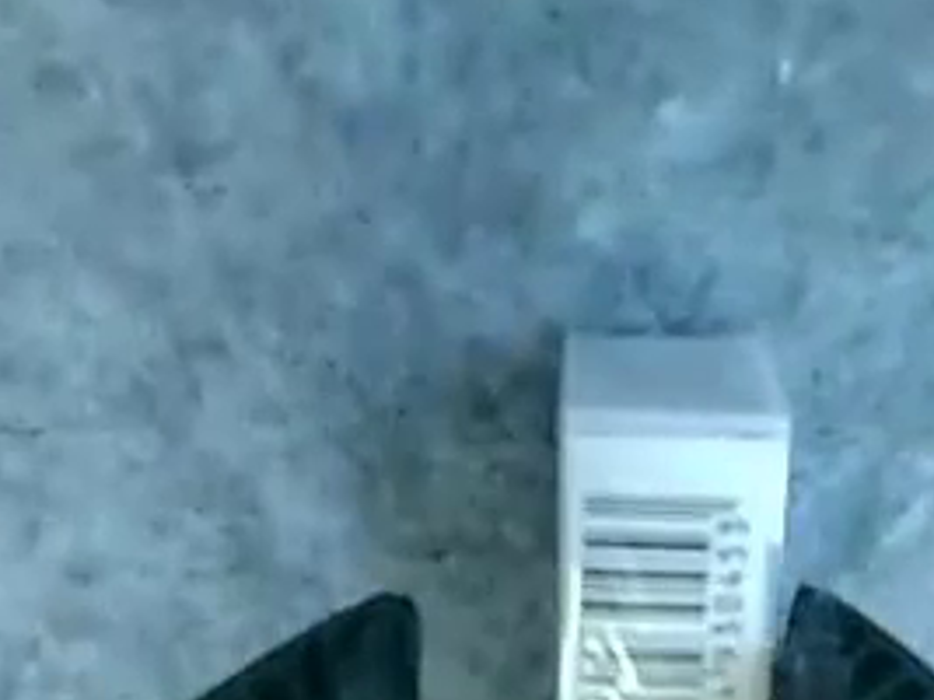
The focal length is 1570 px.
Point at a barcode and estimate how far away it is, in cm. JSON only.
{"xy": [662, 603], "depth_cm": 12.1}
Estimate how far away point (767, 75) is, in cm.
11.9
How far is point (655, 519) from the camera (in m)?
0.118
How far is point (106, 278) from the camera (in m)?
0.124
